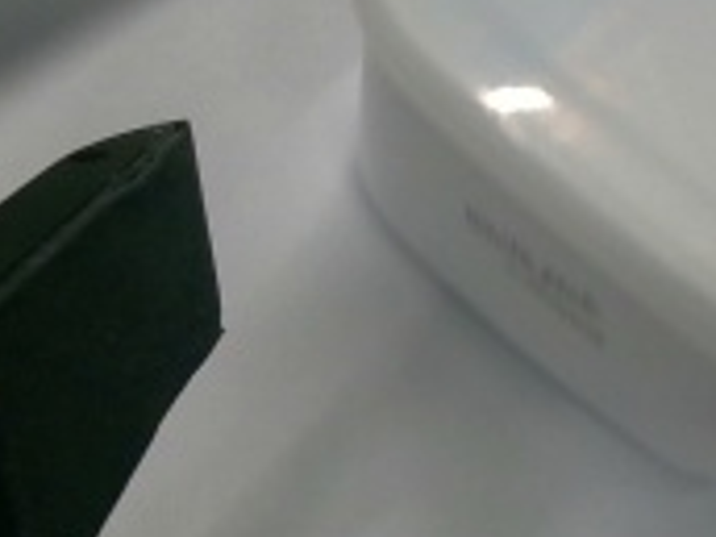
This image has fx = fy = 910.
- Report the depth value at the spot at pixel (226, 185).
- 17.8 centimeters
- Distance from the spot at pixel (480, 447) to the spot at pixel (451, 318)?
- 2.4 centimeters
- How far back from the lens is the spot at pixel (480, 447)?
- 16.0 centimeters
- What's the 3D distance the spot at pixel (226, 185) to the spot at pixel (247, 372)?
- 3.7 centimeters
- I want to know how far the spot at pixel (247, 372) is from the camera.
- 16.4 centimeters
